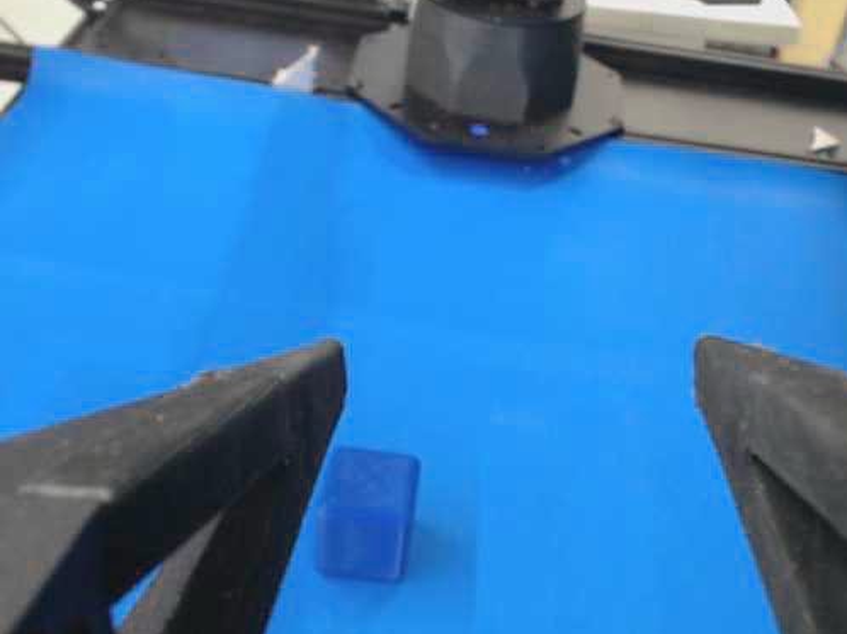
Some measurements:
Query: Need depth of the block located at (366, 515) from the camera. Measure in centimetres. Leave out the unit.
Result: 44
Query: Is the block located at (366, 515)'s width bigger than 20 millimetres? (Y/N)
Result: Y.
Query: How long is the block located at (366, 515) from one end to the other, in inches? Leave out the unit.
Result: 2
